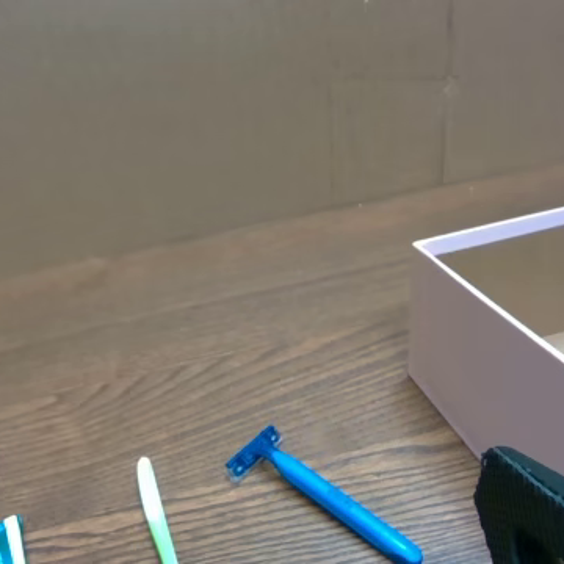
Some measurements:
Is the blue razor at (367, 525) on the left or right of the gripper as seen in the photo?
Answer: Right.
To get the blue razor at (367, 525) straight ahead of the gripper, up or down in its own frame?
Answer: Down.
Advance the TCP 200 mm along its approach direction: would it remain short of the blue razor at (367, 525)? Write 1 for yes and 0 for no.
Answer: 0
